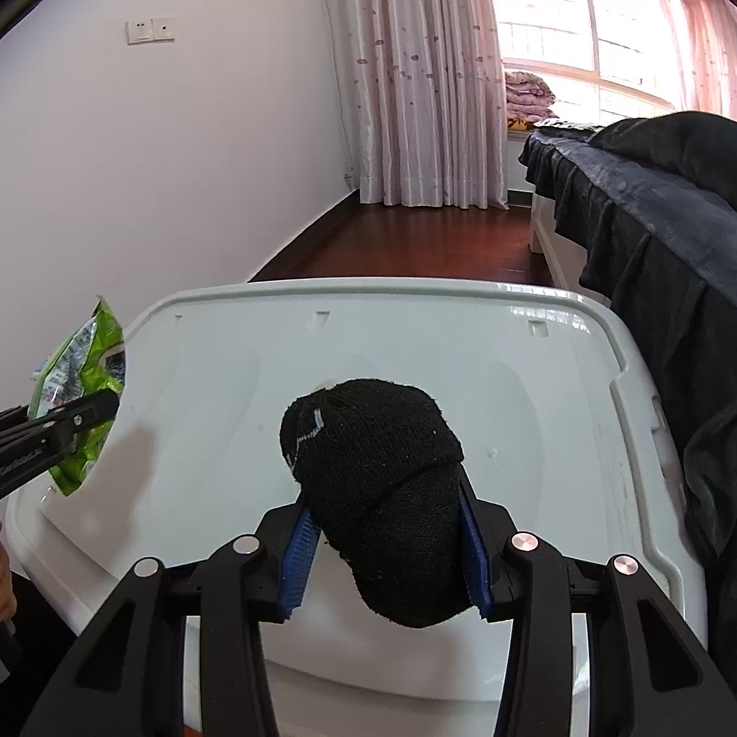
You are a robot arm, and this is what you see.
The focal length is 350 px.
> If a divider is placed between the black cloth ball and the green wrapper, on which side of it in the image does the green wrapper end up, left or right?
A: right B: left
B: left
> Between the green wrapper and the image centre, which has the larger pixel x-coordinate, the object or the centre?
A: the object B: the centre
B: the centre
> In a depth map from this camera where larger values mean farther, would the green wrapper have a larger value than the black cloth ball?
A: no B: yes
B: yes
> If both were the same real size, which would look smaller in the photo: the green wrapper or the black cloth ball?
A: the black cloth ball B: the green wrapper
B: the green wrapper
